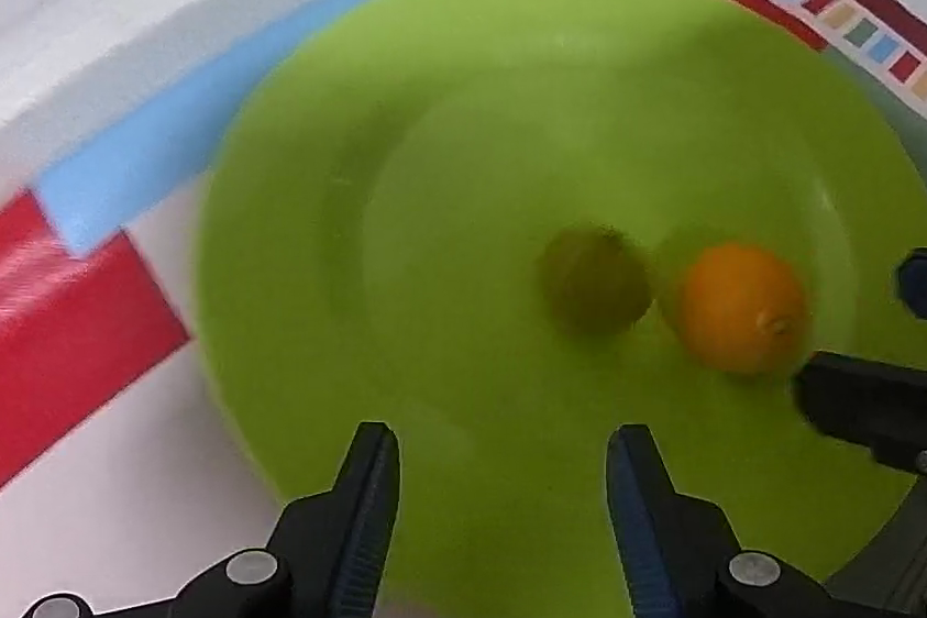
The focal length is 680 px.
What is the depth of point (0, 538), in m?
0.139
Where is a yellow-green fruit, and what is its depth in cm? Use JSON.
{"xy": [593, 272], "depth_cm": 17.2}
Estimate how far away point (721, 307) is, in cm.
15.8
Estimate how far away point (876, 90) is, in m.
0.239
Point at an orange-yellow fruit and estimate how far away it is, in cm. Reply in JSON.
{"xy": [739, 306], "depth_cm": 15.5}
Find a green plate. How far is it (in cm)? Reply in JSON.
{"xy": [397, 177], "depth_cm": 19.5}
